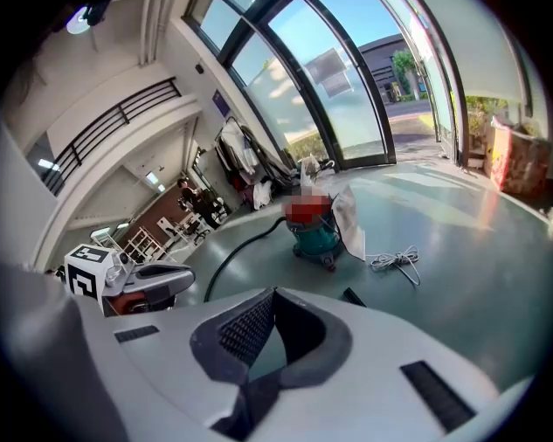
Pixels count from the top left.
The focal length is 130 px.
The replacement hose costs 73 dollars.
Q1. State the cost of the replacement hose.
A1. The replacement hose costs 73 dollars.

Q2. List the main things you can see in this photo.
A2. I can see a teal and red vacuum cleaner with a black hose, a pale cord, a rack of clothes, large windows, a railing, a black and white marker cube and a robot gripper.

Q3. Depth check: is the surface at (335, 199) in front of the vacuum cleaner located at (316, 232) from the camera's point of view? True or false?
A3. true

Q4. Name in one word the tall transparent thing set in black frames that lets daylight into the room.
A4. Window

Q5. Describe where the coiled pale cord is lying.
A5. The coiled pale cord is lying on the floor.

